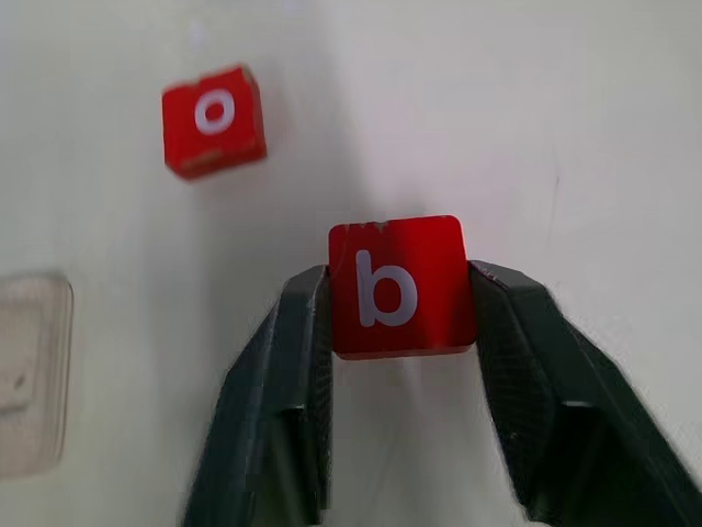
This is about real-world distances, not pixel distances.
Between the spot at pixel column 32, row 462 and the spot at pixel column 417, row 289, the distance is twelve centimetres.
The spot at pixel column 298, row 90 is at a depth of fourteen centimetres.
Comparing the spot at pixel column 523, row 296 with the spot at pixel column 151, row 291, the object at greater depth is the spot at pixel column 151, row 291.
